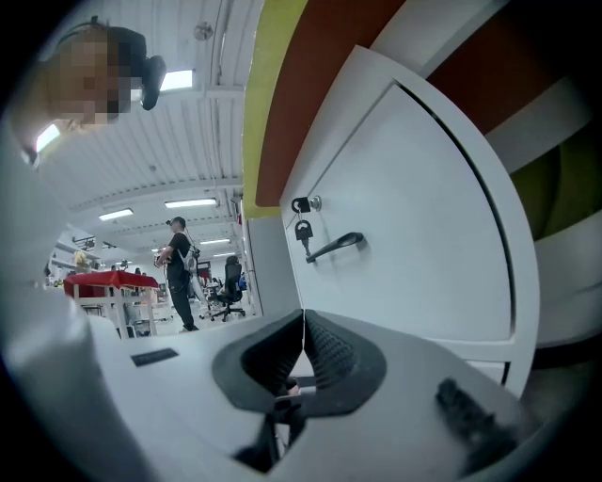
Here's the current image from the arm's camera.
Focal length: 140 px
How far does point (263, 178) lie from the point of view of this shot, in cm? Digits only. 25.6
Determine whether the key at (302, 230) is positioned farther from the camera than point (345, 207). Yes
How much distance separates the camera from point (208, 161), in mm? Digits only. 2235
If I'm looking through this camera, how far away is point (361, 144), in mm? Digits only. 104
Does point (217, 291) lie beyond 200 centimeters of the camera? Yes
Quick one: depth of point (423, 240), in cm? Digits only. 7.3
